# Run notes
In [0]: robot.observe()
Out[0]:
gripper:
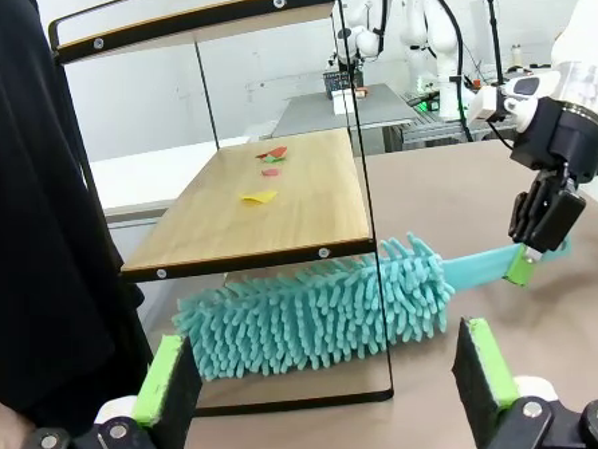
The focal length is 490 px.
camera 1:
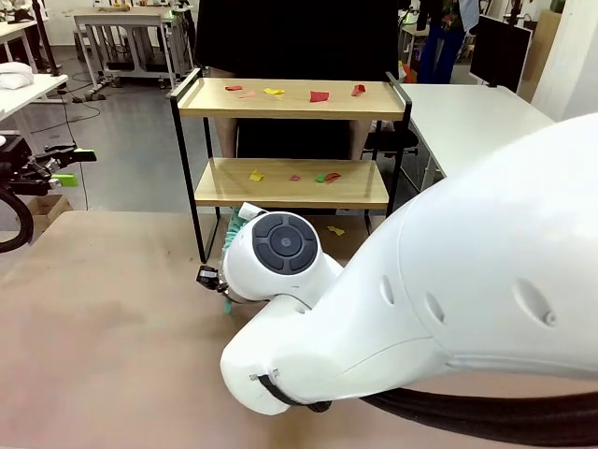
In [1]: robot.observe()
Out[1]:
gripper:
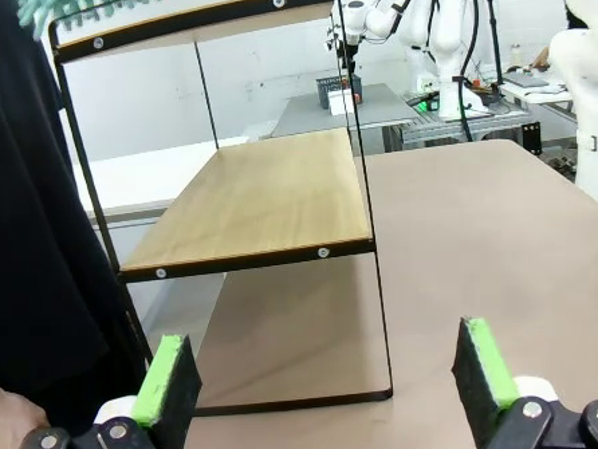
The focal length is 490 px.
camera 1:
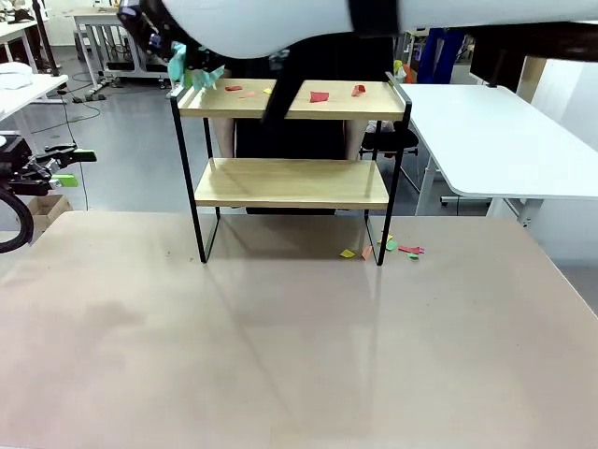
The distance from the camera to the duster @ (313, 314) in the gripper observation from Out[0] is 17.9 in.
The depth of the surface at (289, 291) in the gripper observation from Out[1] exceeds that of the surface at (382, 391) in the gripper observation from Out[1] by 7.7 in.
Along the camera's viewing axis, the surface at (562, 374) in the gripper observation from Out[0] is 15.1 in out.
